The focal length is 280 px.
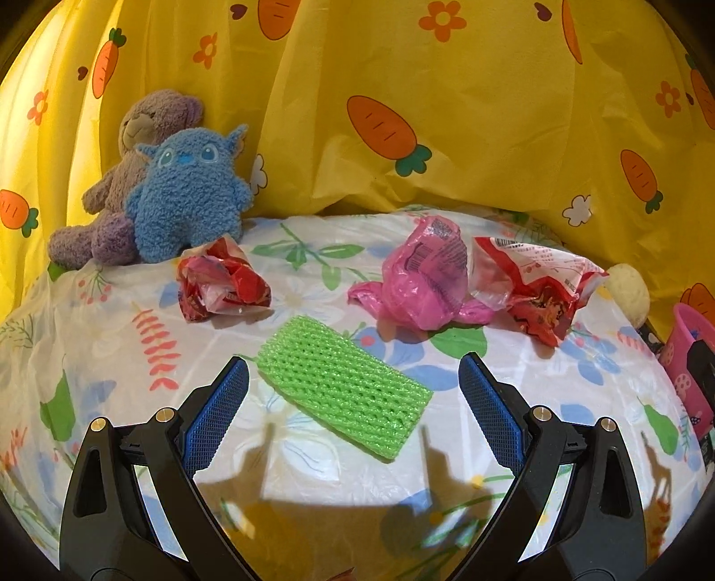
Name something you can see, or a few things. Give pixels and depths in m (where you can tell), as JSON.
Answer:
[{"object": "pink bucket", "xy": [676, 353]}, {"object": "floral cloth", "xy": [112, 358]}, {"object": "plush toys", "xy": [179, 197], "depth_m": 0.288}, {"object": "green foam net", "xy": [344, 393]}]

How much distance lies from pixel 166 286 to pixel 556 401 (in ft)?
1.35

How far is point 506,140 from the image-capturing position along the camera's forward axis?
299mm

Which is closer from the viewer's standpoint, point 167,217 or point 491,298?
point 491,298

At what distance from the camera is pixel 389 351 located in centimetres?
22.0

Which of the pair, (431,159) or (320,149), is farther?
(431,159)

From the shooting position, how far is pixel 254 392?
177mm

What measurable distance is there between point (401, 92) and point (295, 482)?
1.564 ft

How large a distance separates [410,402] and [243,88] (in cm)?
45.8

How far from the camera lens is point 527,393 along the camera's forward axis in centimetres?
17.7

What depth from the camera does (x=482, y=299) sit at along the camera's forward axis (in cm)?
24.7

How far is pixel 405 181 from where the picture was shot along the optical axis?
42.2 cm

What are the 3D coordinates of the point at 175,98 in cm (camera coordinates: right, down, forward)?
(-33.4, -34.8, 33.6)

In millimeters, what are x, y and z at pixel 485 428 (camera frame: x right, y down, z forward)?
(48, 53, 82)

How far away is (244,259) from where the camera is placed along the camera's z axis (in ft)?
0.81

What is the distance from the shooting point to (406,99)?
0.35 metres

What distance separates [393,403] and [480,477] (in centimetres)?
8.1
